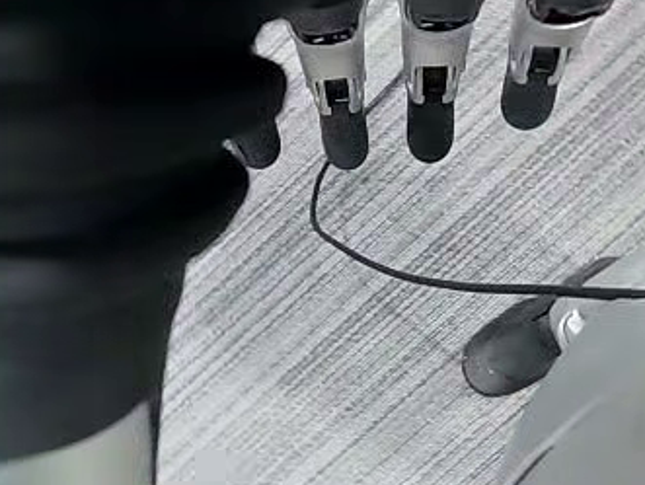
- depth from camera for the point at (232, 374)
Answer in a sentence.
- It's roughly 65.2cm from the lens.
- I want the one farther from the camera, the point at (620, 369) or the point at (384, 320). Tell me briefly.
- Farther: the point at (384, 320)
- Depth check: is the point at (69, 400) in front of the point at (628, 226) from the camera's point of view?
- yes
- Work out how far the point at (612, 131) is from the camera's viewpoint. Tell me briefly.
- Maybe 55.6cm.
- Give me the range from the camera to the point at (269, 275). Answer in a sentence.
- The camera is 63.1cm from the point at (269, 275).
